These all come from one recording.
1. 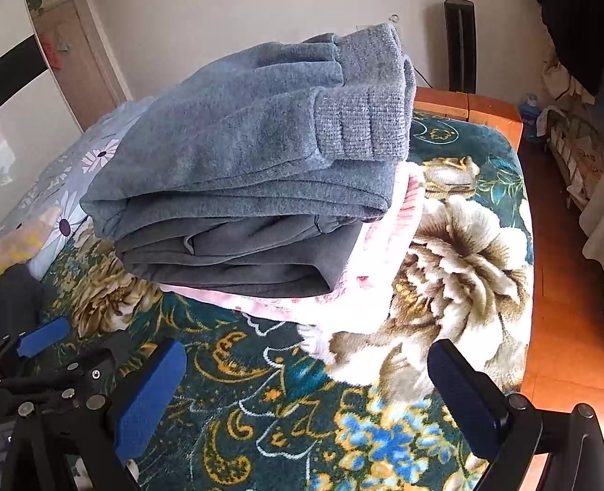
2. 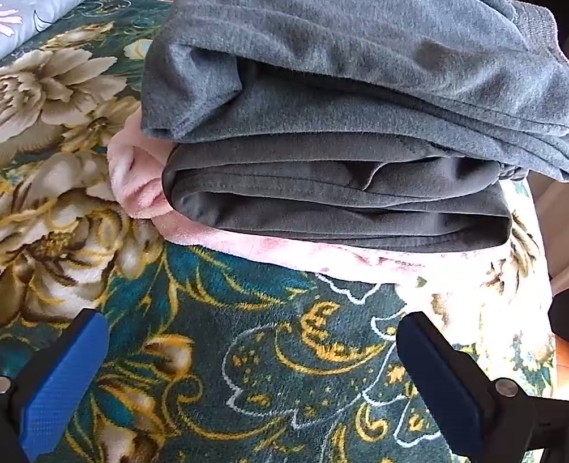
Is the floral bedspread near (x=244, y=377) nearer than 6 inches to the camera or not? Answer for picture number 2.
no
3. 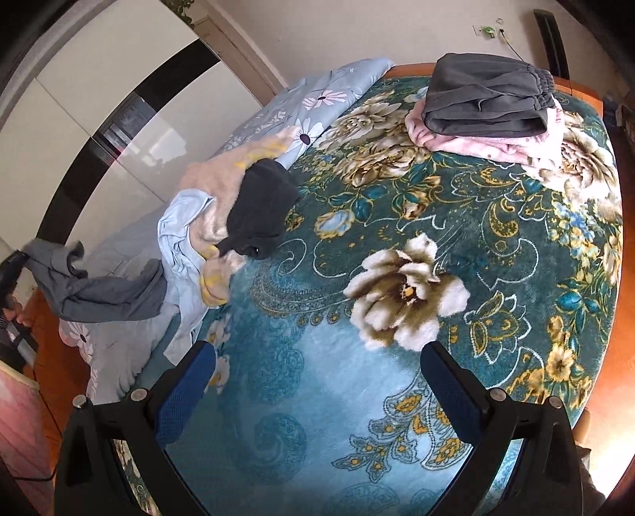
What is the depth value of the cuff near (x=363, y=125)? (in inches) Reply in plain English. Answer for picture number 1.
Maybe 4.4 inches.
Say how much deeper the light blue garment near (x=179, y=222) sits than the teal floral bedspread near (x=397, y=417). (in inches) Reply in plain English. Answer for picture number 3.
Estimated 8.3 inches.
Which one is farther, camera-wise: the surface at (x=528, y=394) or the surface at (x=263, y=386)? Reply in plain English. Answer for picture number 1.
The surface at (x=528, y=394).
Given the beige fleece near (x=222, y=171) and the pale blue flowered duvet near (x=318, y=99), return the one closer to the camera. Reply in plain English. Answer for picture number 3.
It's the beige fleece.
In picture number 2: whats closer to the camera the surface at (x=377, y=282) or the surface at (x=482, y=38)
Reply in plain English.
Should be the surface at (x=482, y=38).
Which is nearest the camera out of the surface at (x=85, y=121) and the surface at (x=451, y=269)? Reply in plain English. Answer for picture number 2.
Pretty sure it's the surface at (x=451, y=269).
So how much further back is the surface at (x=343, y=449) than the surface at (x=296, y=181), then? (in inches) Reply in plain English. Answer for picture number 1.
I'd say 1.3 inches.
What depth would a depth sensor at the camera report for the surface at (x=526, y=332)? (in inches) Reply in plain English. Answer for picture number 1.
About 8.0 inches.
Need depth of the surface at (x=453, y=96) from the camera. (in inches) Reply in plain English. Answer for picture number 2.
About 5.3 inches.
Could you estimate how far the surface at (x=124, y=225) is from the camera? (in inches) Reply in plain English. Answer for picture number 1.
Close to 8.1 inches.
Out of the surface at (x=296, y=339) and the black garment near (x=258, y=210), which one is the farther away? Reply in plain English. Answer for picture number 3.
I'd go with the black garment near (x=258, y=210).
